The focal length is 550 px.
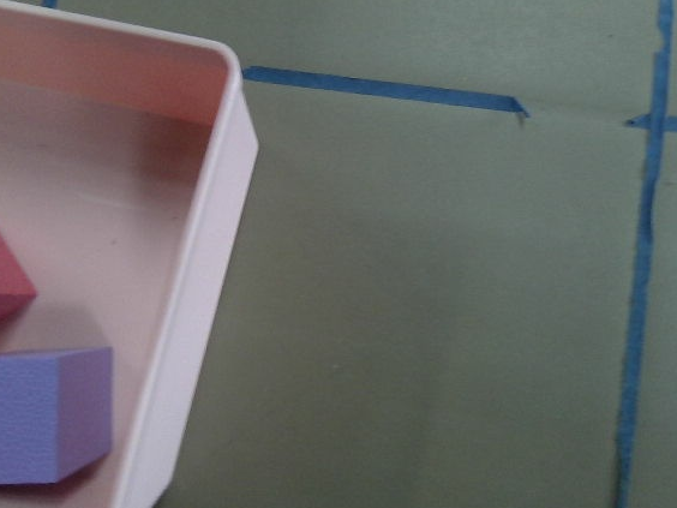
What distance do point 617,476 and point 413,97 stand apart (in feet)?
0.848

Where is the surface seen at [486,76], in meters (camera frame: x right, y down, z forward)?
(0.094, -0.113, 0.348)

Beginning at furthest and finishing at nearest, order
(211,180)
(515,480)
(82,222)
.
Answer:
(82,222), (515,480), (211,180)

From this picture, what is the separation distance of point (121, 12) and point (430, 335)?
0.939ft

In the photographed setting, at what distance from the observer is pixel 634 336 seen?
1.080 ft

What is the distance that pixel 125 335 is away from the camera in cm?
34.1

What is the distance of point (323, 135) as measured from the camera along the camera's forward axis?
349 millimetres

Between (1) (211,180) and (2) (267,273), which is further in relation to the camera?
(2) (267,273)

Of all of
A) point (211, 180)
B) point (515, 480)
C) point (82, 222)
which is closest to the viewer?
point (211, 180)

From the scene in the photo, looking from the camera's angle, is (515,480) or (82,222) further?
(82,222)

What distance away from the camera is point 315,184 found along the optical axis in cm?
34.6

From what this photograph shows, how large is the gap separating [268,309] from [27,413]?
0.134 m

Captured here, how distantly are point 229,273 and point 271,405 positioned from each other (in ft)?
0.274

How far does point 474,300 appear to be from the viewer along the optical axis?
0.336 metres

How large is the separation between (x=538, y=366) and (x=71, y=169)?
1.025 feet

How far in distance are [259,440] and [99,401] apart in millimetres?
94

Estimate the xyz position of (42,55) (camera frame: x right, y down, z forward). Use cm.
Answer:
(-16.2, -10.9, 30.7)

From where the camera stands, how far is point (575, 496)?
1.059 ft

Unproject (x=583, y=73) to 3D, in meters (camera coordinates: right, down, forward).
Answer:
(0.155, -0.114, 0.345)

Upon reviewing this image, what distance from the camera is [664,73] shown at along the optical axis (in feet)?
1.125

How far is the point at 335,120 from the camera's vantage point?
0.350 metres

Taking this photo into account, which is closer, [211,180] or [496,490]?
[211,180]

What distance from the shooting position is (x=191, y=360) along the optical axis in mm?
308
